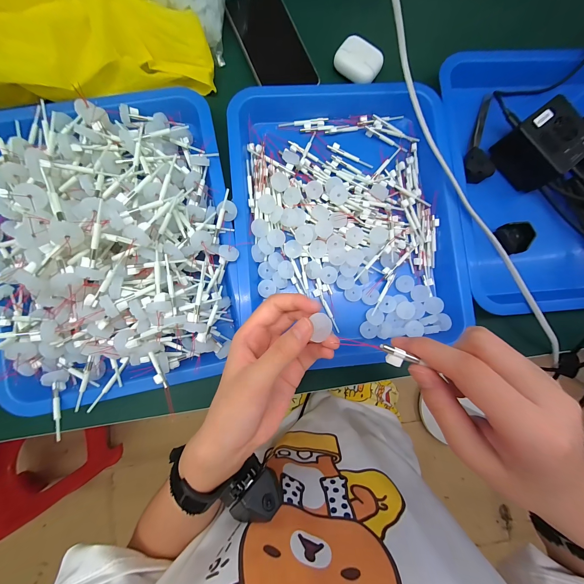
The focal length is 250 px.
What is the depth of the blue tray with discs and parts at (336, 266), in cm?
29.7
